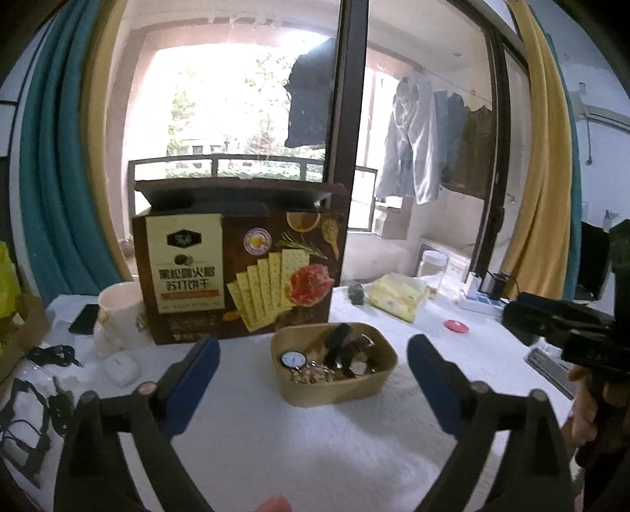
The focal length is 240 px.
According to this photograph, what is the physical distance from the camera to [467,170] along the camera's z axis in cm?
125.3

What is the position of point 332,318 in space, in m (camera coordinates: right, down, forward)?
(0.042, 0.100, 0.481)

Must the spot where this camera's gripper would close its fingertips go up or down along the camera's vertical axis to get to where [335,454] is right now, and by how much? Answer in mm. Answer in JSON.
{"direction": "down", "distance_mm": 174}

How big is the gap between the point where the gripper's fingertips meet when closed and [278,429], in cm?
19.4

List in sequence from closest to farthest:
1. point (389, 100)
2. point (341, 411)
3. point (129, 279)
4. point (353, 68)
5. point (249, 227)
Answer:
point (341, 411) < point (249, 227) < point (129, 279) < point (353, 68) < point (389, 100)

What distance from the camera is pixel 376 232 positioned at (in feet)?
6.822

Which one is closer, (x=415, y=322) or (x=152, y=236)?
(x=152, y=236)

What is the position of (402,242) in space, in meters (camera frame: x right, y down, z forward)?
(0.885, -0.260, 2.240)

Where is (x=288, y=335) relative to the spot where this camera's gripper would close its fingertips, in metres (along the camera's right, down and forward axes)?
(-0.034, 0.064, 0.220)

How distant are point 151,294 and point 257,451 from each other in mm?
260

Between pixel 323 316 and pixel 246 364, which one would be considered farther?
pixel 323 316

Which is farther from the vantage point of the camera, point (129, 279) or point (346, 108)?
point (346, 108)

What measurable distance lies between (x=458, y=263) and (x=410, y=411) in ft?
6.474

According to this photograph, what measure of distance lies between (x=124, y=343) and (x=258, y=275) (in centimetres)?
26.1

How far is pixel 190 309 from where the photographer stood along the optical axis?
337 mm

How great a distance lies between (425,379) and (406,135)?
5.491 ft

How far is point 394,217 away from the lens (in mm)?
2115

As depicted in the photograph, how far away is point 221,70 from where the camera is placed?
501 millimetres

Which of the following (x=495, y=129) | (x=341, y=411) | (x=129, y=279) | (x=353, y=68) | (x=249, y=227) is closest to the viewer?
(x=341, y=411)

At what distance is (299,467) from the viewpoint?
0.637 ft

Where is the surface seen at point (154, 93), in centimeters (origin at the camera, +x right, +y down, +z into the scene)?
(-50.6, -56.9, 50.0)

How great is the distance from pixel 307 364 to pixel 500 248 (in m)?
1.245

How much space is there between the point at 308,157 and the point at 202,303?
1.635ft

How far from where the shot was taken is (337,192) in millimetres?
369

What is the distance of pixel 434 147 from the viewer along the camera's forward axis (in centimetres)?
116.3

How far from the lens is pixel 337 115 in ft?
1.826

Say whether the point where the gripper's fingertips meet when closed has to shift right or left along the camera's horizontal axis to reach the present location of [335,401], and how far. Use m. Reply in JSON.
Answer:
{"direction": "right", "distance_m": 0.031}
